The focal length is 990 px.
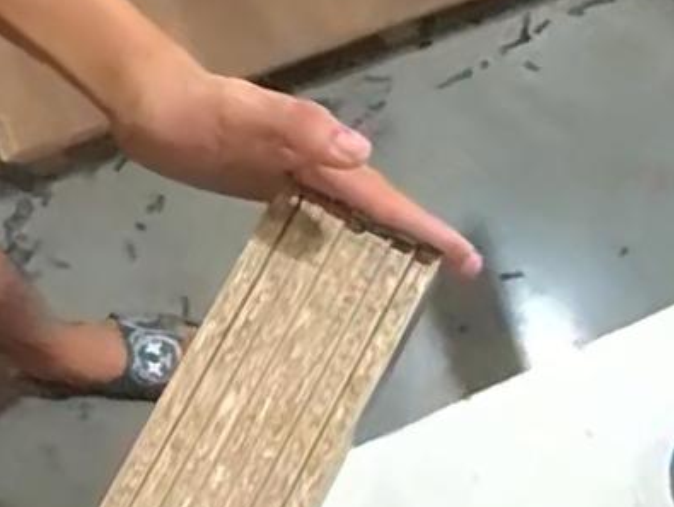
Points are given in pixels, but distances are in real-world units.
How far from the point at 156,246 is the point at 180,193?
88 millimetres

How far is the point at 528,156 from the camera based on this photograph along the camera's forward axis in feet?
4.801

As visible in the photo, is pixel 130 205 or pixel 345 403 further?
pixel 130 205

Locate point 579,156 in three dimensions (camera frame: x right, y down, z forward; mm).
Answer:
(356, -142, 1456)

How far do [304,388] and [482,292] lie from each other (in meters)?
0.937

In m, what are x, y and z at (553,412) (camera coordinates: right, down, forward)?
(0.122, 0.090, 0.552)

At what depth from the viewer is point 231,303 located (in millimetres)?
483

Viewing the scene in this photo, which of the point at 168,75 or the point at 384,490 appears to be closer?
the point at 168,75

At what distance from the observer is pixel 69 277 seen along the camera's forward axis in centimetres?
138.1

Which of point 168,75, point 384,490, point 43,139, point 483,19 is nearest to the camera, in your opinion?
point 168,75

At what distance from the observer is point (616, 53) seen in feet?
4.874

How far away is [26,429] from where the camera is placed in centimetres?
136.6

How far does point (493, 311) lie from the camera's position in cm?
137.3

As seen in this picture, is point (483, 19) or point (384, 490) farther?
point (483, 19)

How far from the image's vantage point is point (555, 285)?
1.392 metres

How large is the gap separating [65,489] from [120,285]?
0.284 meters

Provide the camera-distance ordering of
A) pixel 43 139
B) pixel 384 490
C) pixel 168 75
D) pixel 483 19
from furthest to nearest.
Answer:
pixel 483 19 → pixel 43 139 → pixel 384 490 → pixel 168 75

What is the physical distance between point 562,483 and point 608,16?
3.593ft

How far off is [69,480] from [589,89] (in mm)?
929

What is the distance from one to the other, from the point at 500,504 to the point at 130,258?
3.116ft

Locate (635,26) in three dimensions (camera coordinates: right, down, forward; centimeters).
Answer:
(44.8, -33.9, 149.5)

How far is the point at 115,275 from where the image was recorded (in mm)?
1386

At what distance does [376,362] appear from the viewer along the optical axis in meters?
0.476
